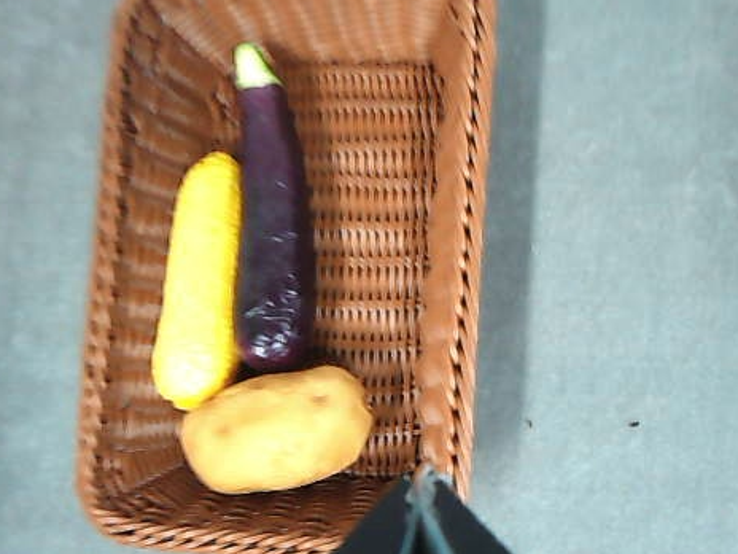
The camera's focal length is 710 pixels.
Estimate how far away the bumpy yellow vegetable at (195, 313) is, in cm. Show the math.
Actual size ~ 12.4 cm
Edges: (193, 407), (199, 161)
Size in pixels = sqrt((199 - 193)**2 + (407 - 161)**2) = 246 px
Distance = focal length * actual size / size in pixels = 710 * 12.4 / 246 = 35.8 cm
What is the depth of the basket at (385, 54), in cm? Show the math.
Actual size ~ 18.7 cm
Edges: (97, 252), (479, 273)
Size in pixels = sqrt((479 - 97)**2 + (273 - 252)**2) = 383 px
Distance = focal length * actual size / size in pixels = 710 * 18.7 / 383 = 34.7 cm
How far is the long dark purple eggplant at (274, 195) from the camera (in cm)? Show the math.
Actual size ~ 14.8 cm
Edges: (274, 74), (274, 370)
Size in pixels = 370 - 74 = 296 px
Distance = focal length * actual size / size in pixels = 710 * 14.8 / 296 = 35.5 cm
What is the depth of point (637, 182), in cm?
37.2
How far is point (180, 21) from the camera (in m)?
0.371
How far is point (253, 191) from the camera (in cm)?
35.5
